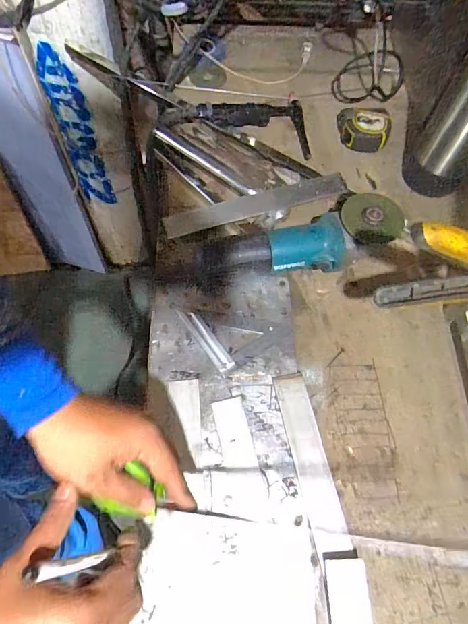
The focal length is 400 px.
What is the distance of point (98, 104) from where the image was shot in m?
0.903

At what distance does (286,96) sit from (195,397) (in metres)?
0.612

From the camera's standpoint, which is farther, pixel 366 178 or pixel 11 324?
pixel 366 178

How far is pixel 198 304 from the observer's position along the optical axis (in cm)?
56.7

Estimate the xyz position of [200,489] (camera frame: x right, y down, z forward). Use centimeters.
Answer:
(-3.8, 20.5, 46.5)

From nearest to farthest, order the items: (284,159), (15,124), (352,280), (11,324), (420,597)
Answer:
(11,324) → (420,597) → (352,280) → (284,159) → (15,124)

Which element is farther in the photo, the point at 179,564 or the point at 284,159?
the point at 284,159

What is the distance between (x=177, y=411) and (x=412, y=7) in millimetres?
892

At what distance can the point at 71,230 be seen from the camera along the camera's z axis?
1313mm

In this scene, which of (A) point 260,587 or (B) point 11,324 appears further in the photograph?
(A) point 260,587

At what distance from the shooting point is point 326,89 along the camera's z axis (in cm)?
78.9

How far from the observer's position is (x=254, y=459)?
480mm

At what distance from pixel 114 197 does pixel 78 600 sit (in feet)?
3.479

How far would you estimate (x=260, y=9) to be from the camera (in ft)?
2.660

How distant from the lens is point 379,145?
2.340 ft

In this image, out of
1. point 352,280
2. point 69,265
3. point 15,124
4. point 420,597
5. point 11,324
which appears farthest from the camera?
point 69,265

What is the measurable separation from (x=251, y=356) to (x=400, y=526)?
257 mm

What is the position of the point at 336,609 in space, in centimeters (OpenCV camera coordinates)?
(10.6, 30.6, 41.5)

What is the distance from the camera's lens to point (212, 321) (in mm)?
555

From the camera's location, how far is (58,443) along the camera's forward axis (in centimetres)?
31.8

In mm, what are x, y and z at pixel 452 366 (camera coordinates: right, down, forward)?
(292, 73, 541)

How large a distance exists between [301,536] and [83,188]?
1051 millimetres

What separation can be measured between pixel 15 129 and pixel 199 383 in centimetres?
89.2
